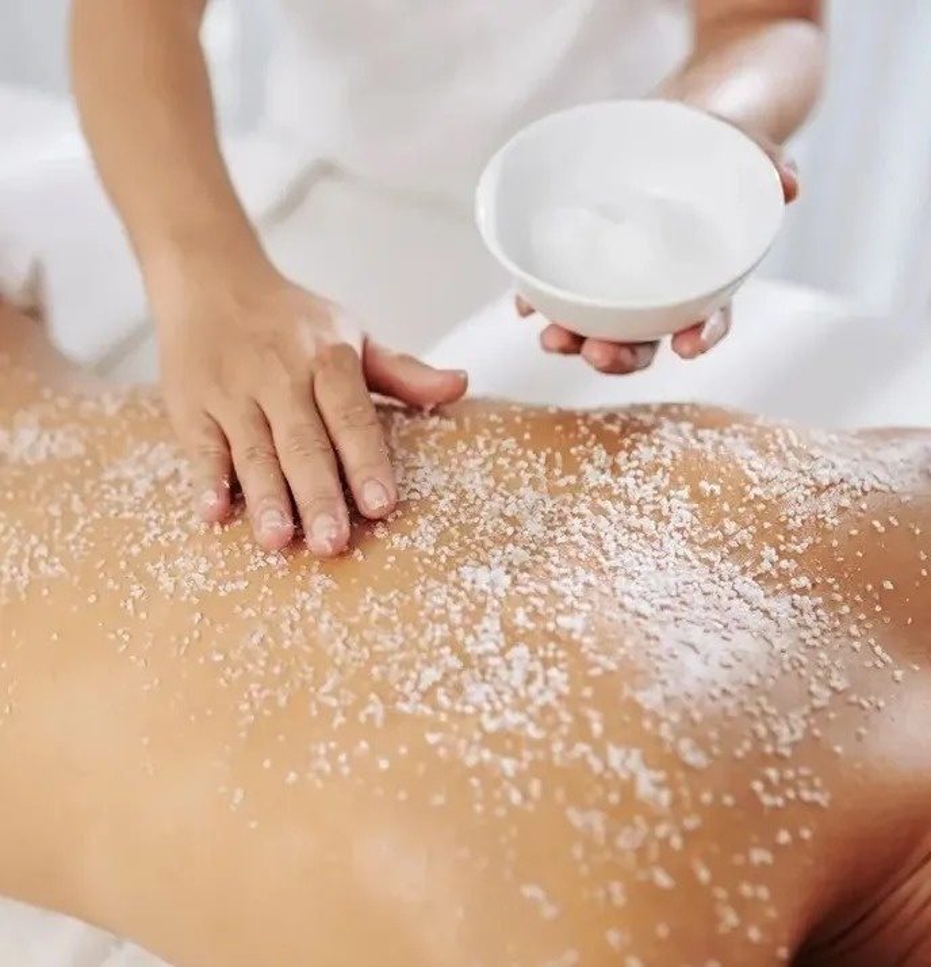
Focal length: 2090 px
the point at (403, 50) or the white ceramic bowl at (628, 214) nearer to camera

The white ceramic bowl at (628, 214).

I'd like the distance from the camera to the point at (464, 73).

Approximately 1287 mm.

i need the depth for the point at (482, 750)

Approximately 817 mm.

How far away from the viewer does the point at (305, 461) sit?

Approximately 936 mm.

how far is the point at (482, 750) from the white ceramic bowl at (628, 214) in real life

Approximately 294 mm.

